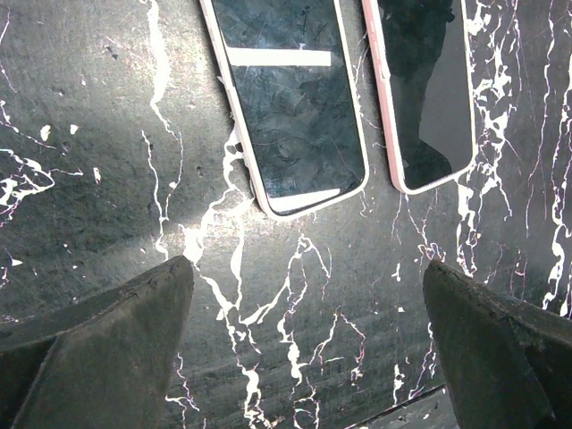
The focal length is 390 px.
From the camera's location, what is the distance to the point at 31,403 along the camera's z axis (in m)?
0.067

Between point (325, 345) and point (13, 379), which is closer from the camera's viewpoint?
point (13, 379)

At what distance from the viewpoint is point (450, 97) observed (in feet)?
0.872

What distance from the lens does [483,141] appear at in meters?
0.305

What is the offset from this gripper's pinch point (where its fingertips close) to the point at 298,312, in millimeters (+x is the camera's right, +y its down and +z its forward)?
(1, 49, 121)

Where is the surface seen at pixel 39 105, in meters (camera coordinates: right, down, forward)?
(-0.113, -0.050, 0.185)

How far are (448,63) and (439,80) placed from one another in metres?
0.013

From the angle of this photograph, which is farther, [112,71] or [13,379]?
[112,71]

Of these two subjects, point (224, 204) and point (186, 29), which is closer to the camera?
point (186, 29)

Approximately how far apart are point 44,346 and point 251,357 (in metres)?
0.208

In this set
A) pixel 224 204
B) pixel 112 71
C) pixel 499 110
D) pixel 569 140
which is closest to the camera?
pixel 112 71

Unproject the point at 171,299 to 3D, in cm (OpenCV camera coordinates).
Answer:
(-3.7, 2.8, 12.9)

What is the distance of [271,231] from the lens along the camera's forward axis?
248mm

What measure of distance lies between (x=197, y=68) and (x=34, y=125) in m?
0.082

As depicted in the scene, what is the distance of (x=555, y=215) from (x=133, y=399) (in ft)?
1.360

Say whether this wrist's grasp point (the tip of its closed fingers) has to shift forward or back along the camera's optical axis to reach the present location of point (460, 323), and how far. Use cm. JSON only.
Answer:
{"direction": "back", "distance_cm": 4.2}

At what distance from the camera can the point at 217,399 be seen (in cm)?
26.1

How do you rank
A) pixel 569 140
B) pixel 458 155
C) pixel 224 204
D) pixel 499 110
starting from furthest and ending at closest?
pixel 569 140 → pixel 499 110 → pixel 458 155 → pixel 224 204

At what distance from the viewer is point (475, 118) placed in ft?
0.972

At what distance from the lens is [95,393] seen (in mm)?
85

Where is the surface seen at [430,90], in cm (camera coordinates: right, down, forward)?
(9.9, -8.5, 25.8)

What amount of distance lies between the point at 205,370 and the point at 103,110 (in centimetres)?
16.6

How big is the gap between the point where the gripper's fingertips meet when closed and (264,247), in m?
0.101

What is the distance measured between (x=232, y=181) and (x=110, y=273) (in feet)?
0.272

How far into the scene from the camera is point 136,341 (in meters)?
0.104

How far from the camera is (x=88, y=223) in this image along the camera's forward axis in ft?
0.673

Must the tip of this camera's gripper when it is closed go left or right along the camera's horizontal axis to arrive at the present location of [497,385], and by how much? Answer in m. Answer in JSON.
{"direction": "right", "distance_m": 0.041}
